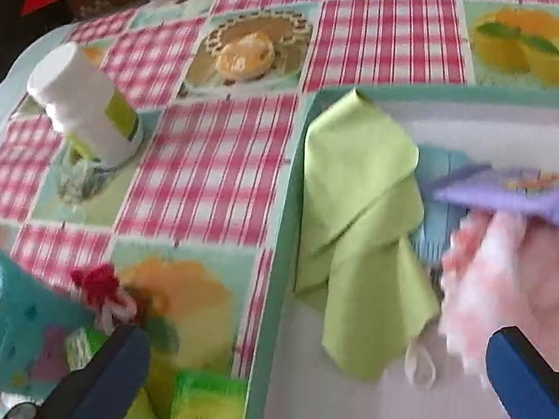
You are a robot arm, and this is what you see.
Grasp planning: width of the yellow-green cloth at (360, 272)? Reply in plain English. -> Around 6.3 centimeters across.
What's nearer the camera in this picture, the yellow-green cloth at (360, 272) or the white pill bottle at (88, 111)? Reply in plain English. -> The yellow-green cloth is closer to the camera.
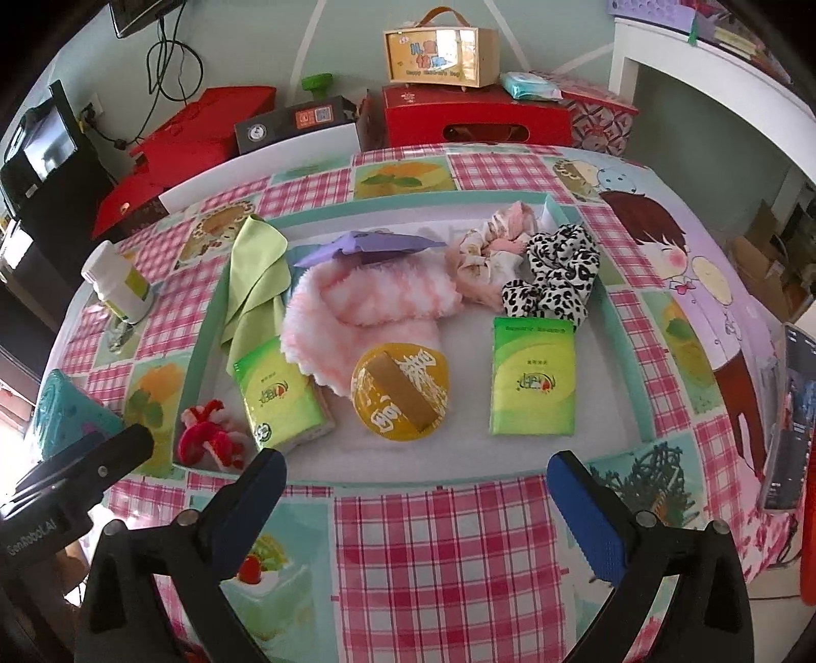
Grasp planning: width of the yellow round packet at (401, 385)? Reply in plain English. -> Around 4.9 centimeters across.
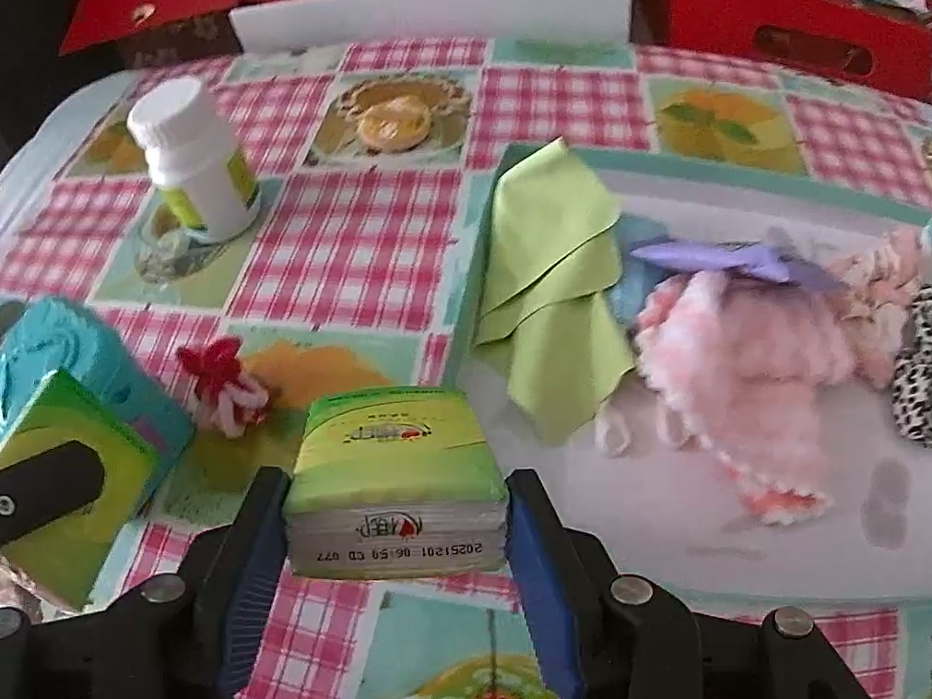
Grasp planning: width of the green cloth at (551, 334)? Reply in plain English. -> Around 6.1 centimeters across.
